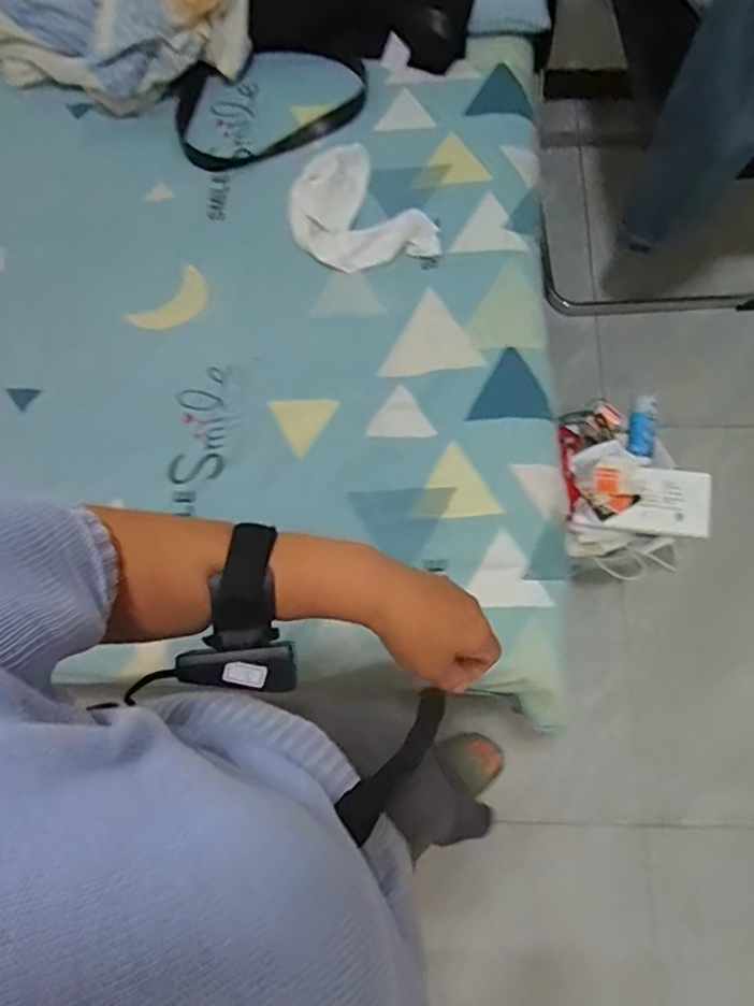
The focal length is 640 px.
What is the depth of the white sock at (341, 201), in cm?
99.1
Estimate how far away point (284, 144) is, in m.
1.044
